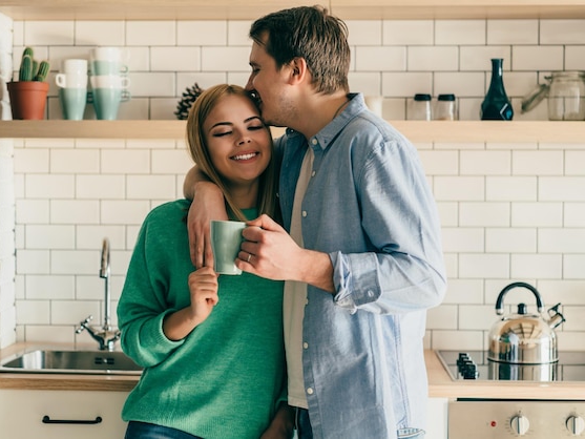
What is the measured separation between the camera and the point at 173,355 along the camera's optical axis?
2019 millimetres

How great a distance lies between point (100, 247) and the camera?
3.15 m

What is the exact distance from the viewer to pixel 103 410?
8.25 ft

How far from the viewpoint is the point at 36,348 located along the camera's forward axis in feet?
9.87

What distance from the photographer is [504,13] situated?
2.93m

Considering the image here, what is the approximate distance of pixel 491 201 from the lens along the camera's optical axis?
309cm

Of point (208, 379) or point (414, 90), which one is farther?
point (414, 90)

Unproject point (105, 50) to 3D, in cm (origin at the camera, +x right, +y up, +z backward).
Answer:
(-69, 62, -300)

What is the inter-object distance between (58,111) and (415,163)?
6.00ft

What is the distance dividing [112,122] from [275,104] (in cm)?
111

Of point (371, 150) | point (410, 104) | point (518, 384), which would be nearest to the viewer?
point (371, 150)

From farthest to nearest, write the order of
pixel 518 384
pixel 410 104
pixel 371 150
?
pixel 410 104 → pixel 518 384 → pixel 371 150

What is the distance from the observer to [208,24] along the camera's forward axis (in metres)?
3.10

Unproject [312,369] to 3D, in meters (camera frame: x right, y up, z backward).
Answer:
(0.04, -0.33, -1.81)

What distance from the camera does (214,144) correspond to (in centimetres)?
202

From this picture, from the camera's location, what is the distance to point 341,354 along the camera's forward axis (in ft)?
5.90

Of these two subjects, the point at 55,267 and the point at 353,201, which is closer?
the point at 353,201

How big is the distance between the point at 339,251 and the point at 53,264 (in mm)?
1782

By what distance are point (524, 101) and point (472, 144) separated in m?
0.25

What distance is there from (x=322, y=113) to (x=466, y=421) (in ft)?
3.61

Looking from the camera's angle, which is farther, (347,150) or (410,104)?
(410,104)

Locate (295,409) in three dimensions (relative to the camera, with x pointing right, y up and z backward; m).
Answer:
(0.01, -0.47, -2.03)

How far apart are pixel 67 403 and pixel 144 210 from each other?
2.86ft
